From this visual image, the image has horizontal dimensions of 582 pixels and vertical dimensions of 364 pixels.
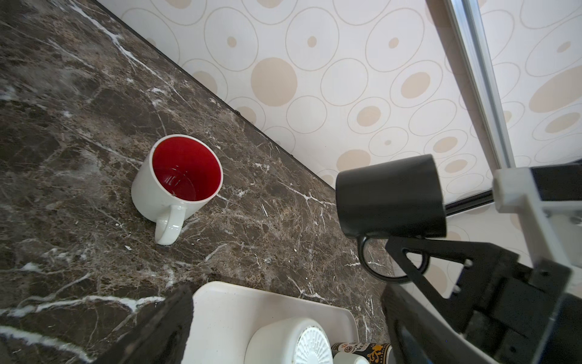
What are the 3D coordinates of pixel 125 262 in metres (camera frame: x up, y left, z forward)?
(-0.083, 0.183, 0.227)

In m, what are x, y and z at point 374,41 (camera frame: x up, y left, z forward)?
(0.258, -0.169, 0.399)

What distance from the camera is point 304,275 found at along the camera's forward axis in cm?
42.1

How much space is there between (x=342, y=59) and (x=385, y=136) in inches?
9.61

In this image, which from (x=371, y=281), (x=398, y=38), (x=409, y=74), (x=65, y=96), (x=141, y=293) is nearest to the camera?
(x=141, y=293)

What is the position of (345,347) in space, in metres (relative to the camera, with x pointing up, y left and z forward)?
(-0.279, -0.103, 0.368)

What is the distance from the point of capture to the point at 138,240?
0.244m

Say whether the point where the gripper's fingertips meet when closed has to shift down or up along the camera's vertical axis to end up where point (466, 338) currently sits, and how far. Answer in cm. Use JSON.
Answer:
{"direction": "down", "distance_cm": 4.6}

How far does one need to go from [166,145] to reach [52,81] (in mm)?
159

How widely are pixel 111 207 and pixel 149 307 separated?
116 mm

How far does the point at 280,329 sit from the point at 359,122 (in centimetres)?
46.9

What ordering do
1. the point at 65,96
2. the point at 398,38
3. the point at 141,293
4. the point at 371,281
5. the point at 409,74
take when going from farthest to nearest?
the point at 371,281, the point at 409,74, the point at 398,38, the point at 65,96, the point at 141,293

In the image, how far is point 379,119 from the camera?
0.527m

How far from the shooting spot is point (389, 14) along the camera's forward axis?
0.366 m

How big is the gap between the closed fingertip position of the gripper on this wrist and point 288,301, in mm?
301

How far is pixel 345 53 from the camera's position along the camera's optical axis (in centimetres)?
41.6

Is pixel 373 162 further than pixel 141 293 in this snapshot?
Yes

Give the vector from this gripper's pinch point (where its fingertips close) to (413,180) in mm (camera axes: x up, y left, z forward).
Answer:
(53, -117, 96)

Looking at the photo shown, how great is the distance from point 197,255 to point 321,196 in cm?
39.5

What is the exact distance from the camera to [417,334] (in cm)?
7.1

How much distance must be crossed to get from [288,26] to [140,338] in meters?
0.457

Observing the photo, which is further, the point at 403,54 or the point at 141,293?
the point at 403,54

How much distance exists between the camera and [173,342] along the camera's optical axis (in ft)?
0.264

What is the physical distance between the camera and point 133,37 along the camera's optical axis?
0.355 meters

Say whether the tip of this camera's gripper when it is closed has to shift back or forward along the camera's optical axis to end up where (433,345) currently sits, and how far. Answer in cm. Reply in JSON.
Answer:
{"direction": "back", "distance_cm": 3.1}

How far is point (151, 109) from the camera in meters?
0.325
